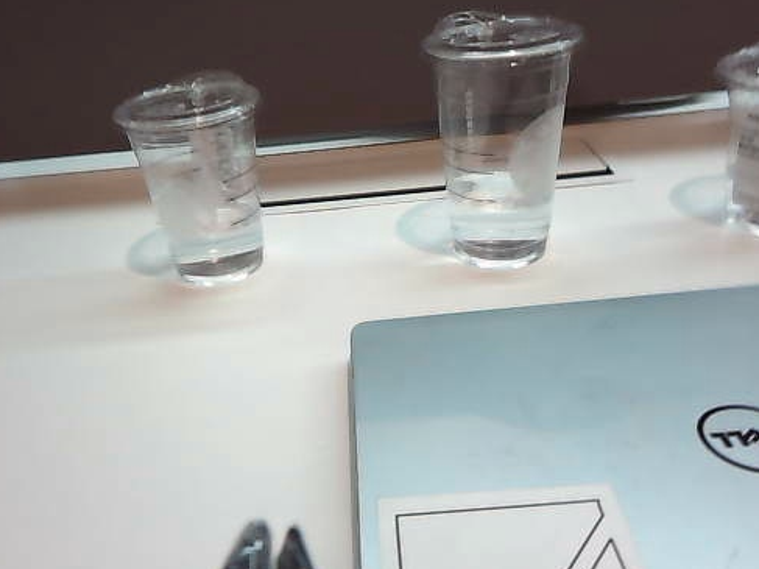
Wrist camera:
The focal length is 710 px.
Would the silver laptop at column 580, row 409 have to move rightward in the picture to reach its centre? Answer: No
From the camera's view, which side of the gripper, left or right, is opposite the side the coffee cup at column 501, row 144 is on? Answer: Left
Gust hitting the coffee cup at column 501, row 144 on its outward-facing side: would it move right or left in the photo? Answer: Left
